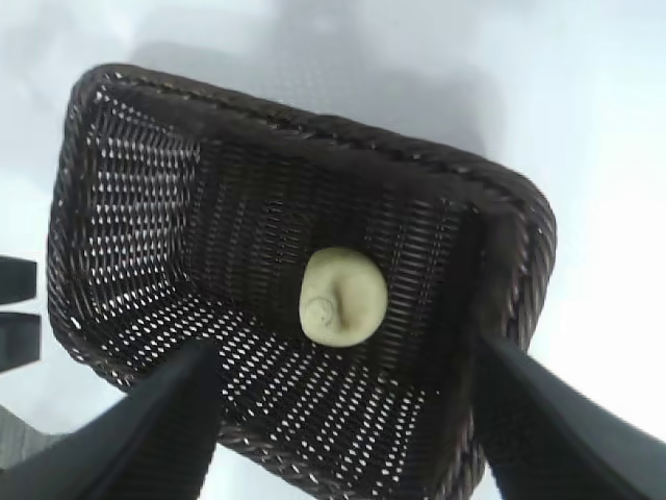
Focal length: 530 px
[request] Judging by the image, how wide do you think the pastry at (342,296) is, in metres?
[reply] 0.057
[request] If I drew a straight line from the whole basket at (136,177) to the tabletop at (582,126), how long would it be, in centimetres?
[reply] 27.1
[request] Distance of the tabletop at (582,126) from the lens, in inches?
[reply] 11.4
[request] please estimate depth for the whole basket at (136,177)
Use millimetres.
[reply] 352
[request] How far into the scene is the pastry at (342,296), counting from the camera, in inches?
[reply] 13.3
